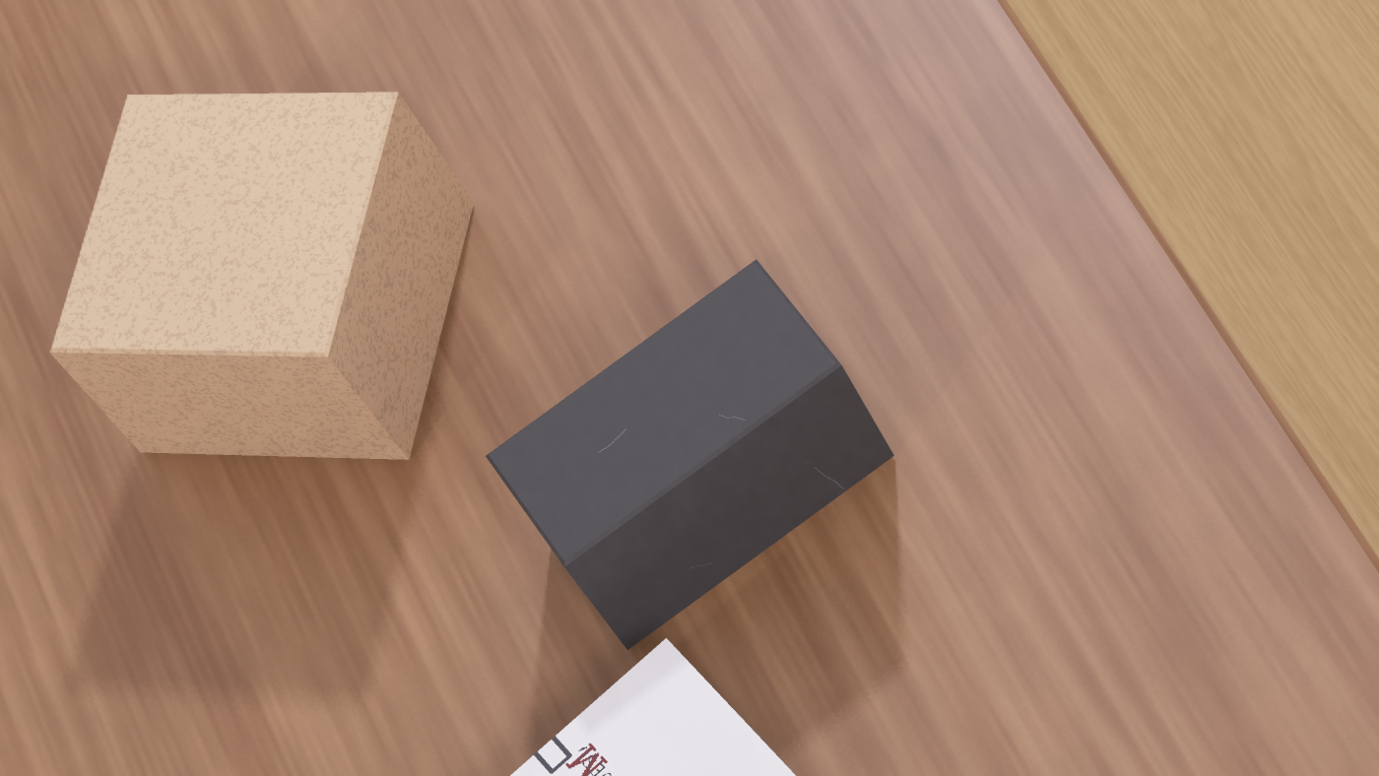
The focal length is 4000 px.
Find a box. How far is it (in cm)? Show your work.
Pixel: (265, 275)
Endpoints: (75, 267), (454, 277)
Span in the image = sqrt((454 - 75)**2 + (277 - 267)**2) = 379 px
Physical span ~ 9.1 cm
Depth = focal length * physical span / span in the image = 4000 * 9.1 / 379 = 96.0 cm
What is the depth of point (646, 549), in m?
0.88
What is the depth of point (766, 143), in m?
0.96
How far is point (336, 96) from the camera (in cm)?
94.2
